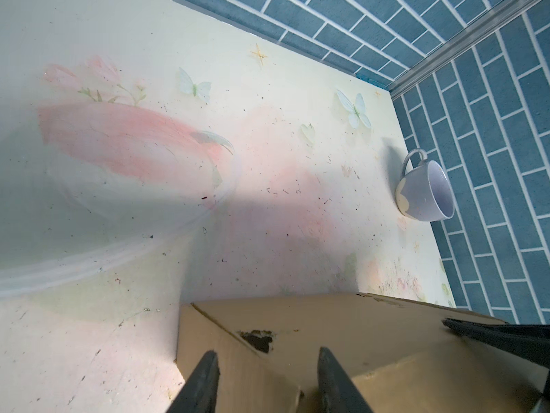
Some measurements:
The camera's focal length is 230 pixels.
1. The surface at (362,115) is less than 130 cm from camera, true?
yes
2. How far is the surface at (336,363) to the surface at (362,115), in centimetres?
Close to 56 cm.
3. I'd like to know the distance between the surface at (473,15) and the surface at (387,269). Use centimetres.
Approximately 56 cm.
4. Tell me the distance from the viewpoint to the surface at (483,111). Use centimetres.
Estimated at 60 cm.
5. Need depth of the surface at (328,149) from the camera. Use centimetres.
Somewhere near 44 cm.
